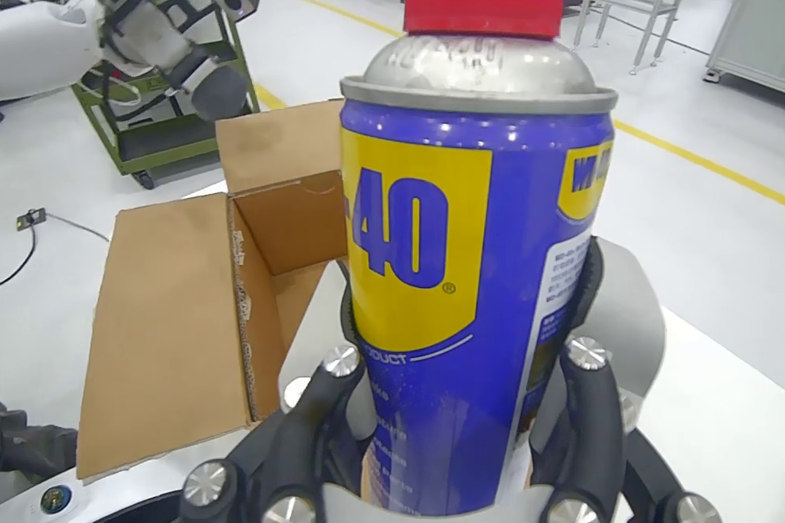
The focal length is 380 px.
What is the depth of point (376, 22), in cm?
339.7
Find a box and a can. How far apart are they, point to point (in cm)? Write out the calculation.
Box: pixel (209, 284), depth ≈ 36.0 cm
Can: pixel (477, 148), depth ≈ 6.8 cm
Offset in the image plane ≈ 23.8 cm
Depth offset = 36.0 - 6.8 = 29.2 cm
Distance = √(offset in the image plane² + depth offset²) = √(23.8² + 29.2²) = 37.7 cm
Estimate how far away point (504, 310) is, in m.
0.084
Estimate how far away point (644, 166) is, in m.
2.012
